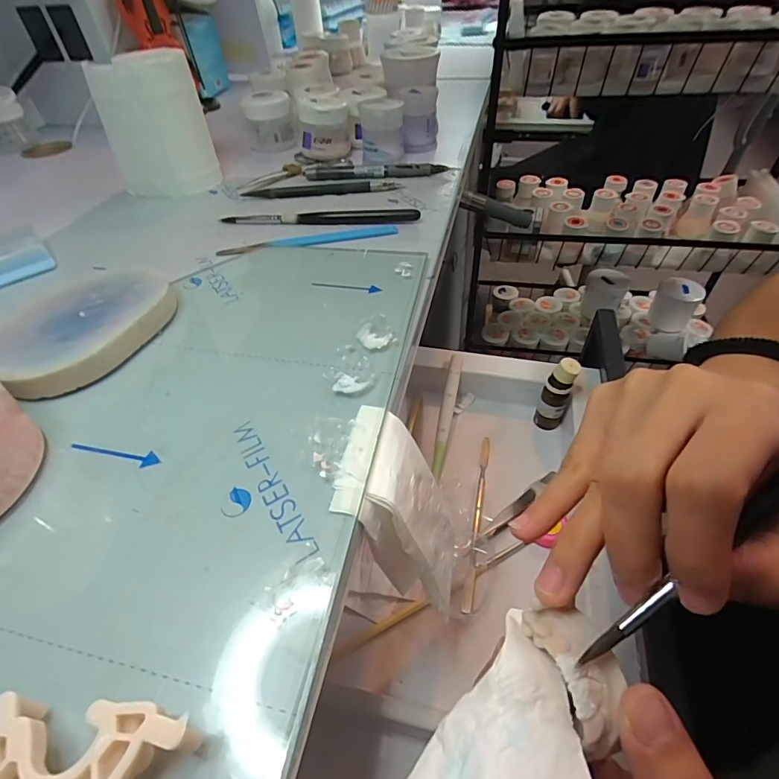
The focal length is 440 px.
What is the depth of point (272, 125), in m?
0.462
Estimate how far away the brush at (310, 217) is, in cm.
36.2
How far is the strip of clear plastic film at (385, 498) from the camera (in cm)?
22.6
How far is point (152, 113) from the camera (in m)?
0.370
